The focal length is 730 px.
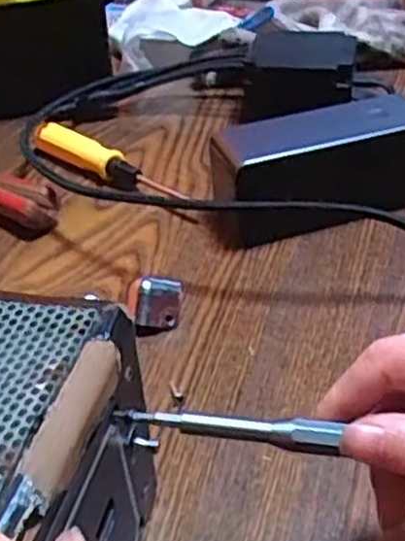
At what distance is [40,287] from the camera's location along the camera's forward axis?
39.8 centimetres

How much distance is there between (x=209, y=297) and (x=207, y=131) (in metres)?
0.190

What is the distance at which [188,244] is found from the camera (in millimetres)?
428

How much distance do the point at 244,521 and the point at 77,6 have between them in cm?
40.2

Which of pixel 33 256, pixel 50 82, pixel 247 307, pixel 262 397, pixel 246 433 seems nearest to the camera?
pixel 246 433

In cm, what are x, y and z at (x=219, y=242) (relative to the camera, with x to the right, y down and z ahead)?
(1.0, -1.6, 42.3)

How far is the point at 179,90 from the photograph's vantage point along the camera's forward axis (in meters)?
0.593

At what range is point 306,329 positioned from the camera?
0.360m

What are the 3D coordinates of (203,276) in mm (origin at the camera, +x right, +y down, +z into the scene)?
(1, 3, 401)

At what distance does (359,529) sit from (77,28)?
42.3cm

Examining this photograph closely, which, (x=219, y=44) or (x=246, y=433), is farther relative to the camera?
(x=219, y=44)

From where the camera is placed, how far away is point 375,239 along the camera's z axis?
0.412 metres

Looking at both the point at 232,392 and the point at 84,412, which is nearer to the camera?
the point at 84,412

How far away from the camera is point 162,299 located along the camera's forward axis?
1.214ft

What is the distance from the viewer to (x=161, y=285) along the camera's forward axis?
37.2 cm

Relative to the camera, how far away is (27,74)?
556mm

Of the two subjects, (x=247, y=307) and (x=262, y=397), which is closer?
(x=262, y=397)

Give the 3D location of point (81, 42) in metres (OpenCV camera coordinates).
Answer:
(-0.093, -0.175, 0.564)

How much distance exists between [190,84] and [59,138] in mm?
131

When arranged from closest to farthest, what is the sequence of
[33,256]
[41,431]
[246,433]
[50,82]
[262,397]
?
[41,431]
[246,433]
[262,397]
[33,256]
[50,82]

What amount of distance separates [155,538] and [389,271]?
0.191 metres

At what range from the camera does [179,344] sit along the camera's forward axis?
1.177 feet

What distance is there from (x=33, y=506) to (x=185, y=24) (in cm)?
51.3
